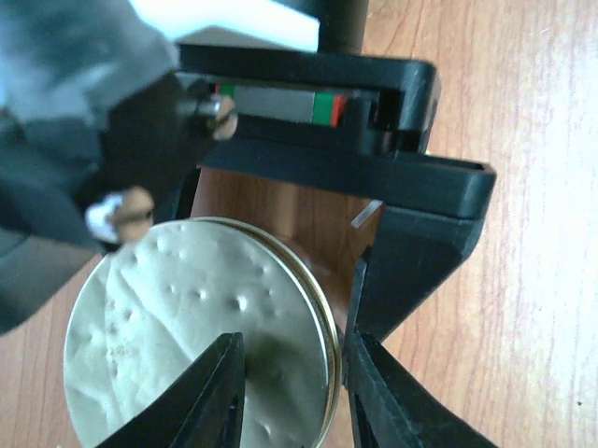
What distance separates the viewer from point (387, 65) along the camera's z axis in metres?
0.069

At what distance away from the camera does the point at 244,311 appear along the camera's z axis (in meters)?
0.099

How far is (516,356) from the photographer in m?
0.136

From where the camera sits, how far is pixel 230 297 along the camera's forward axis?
100 mm

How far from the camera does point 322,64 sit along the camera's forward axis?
73 mm

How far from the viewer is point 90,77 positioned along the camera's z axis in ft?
0.106

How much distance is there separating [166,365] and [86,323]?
0.031 metres

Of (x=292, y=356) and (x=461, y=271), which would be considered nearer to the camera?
(x=292, y=356)

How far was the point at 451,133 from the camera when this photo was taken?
0.148m

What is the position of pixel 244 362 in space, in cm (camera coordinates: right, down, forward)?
(-1.3, 3.6, 9.6)

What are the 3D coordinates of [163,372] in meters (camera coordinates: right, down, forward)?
(-0.038, 0.042, 0.104)

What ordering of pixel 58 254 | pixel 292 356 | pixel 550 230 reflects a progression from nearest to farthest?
1. pixel 58 254
2. pixel 292 356
3. pixel 550 230

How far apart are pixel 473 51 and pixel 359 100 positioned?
0.108 m

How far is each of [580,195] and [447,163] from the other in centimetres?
9.7

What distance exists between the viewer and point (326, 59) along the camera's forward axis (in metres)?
0.072

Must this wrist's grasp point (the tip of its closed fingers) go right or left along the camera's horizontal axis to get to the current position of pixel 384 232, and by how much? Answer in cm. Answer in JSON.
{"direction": "right", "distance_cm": 1.8}

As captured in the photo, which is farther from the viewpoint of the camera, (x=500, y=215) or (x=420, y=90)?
(x=500, y=215)

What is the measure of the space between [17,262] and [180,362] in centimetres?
6.8

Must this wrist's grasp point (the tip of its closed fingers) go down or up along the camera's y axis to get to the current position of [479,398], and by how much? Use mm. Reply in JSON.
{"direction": "down", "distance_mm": 31}

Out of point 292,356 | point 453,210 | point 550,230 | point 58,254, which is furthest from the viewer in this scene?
point 550,230

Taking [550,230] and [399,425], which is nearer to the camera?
[399,425]

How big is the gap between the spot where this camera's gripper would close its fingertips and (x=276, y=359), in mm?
6

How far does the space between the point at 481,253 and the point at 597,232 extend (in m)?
0.039

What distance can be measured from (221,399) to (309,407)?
0.084 ft

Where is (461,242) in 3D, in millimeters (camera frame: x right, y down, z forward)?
(33, 3, 72)

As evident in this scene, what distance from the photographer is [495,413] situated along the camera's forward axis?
13.6 centimetres

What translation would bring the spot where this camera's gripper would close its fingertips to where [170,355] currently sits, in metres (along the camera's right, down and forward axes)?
(-0.036, 0.002, 0.008)
